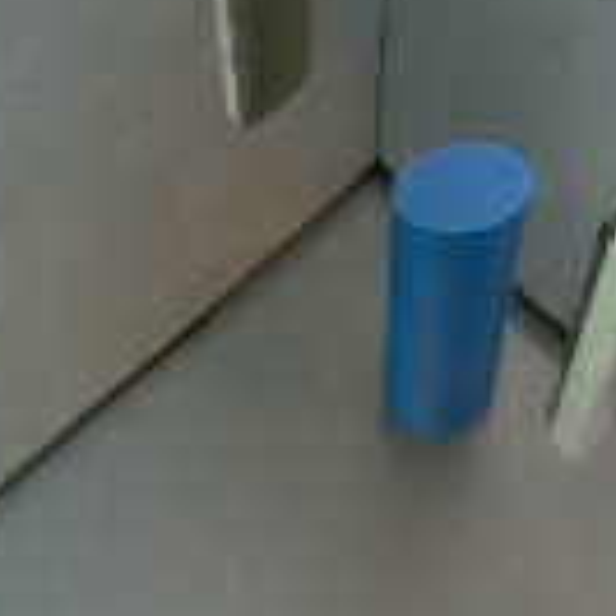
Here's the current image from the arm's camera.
1. Compute the norm of the vector from the surface at (x=187, y=132) to the surface at (x=349, y=585). In centimeters, please. Number only.
18.2
2. Tell me the distance from the viewpoint to the surface at (x=30, y=298). In centimeters, please. Number only.
33.1
3. Please tell me the depth of the surface at (x=516, y=201) as seen from the camera. In centimeters, please. Number only.
26.2
4. Estimate how far from the lens the surface at (x=150, y=94) is. In centimeters, please. Number only.
35.6
5. The surface at (x=349, y=585) is less than 40 centimeters from camera, true?
yes
6. Along the viewing direction, how far away is the surface at (x=187, y=132)? In centimeters, please. Number only.
36.5
